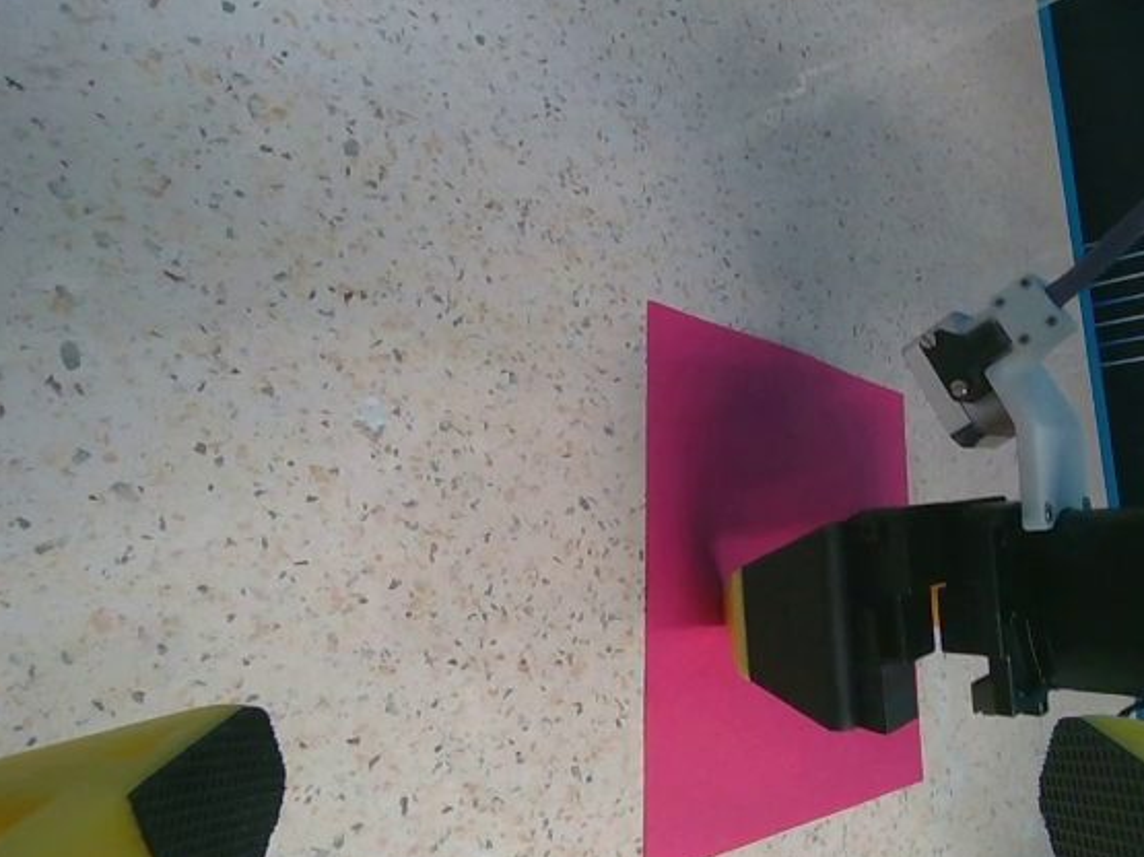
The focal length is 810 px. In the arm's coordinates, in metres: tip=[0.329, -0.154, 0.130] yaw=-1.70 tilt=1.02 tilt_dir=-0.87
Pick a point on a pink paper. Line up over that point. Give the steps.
Pink paper: at (769, 443)
Spot straight below the gripper: (256, 685)
Gap right in the picture ≈ 0.191 m
Gap up in the picture ≈ 0.085 m
Picture right, in the arm's axes = (cos(yaw), sin(yaw)) = (cos(-1.70), sin(-1.70)) = (-0.129, -0.992)
Picture up, in the arm's axes = (-sin(yaw), cos(yaw)) = (0.992, -0.129)
Move = gap right · picture right + gap up · picture up = 0.191 · (-0.129, -0.992) + 0.085 · (0.992, -0.129) = (0.060, -0.200) m
New position = tip + move = (0.329, -0.154) + (0.060, -0.200) = (0.389, -0.354) m
Length of the move = √(0.060² + (-0.200)²) = 0.209 m
Lined up to begin with (within 0.02 m)? 0.209 ≥ 0.02, so no
